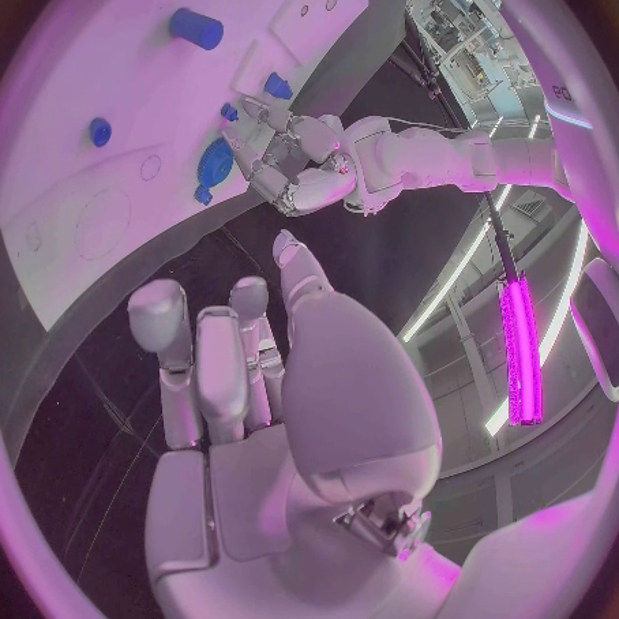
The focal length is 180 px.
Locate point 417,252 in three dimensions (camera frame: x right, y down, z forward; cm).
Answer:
(65.0, -27.3, 98.2)

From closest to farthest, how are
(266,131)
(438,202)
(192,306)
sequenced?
(266,131), (192,306), (438,202)

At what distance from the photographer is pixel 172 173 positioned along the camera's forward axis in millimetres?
153

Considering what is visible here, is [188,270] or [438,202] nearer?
[188,270]

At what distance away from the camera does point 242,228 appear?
85.3 cm

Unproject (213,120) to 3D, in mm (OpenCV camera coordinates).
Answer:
(-107, -171, 150)

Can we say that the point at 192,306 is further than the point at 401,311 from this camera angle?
No

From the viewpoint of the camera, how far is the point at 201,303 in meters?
0.693

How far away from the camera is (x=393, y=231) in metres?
0.935

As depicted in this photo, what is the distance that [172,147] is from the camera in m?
0.128

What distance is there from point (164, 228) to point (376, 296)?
1.110 metres

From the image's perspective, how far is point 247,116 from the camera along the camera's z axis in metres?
0.192

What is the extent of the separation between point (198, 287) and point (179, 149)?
65.4 cm

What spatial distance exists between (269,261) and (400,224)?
0.732m

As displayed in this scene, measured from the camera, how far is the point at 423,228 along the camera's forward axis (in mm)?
919

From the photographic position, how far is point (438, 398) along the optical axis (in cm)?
206.3

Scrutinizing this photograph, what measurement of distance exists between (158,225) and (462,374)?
292.4 cm

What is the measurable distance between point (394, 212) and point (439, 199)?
29.6 centimetres

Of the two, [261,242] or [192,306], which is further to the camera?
[261,242]

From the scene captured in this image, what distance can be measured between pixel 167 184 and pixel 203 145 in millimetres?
58

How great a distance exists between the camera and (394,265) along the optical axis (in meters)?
1.024

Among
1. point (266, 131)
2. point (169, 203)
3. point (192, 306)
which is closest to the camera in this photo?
point (169, 203)

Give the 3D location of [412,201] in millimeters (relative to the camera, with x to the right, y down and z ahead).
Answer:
(563, -474, 857)
